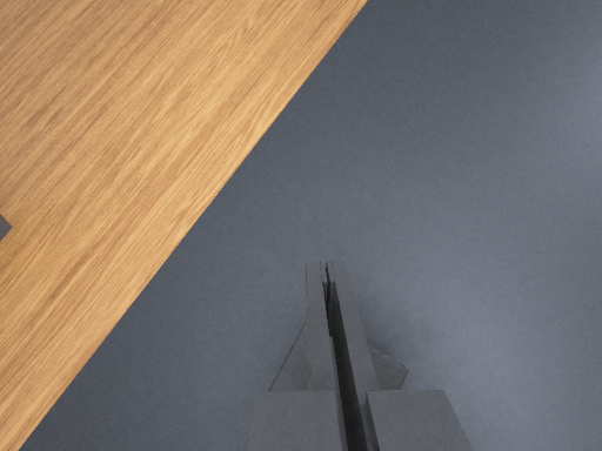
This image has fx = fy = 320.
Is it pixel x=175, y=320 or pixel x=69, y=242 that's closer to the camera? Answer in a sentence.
Checking pixel x=175, y=320 against pixel x=69, y=242, the one with less depth is pixel x=175, y=320.
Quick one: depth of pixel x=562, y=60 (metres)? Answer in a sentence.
Pixel x=562, y=60 sits 0.264 m from the camera.
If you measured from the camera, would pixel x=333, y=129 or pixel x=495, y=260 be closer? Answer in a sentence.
Between pixel x=333, y=129 and pixel x=495, y=260, the one that comes first in depth is pixel x=495, y=260.
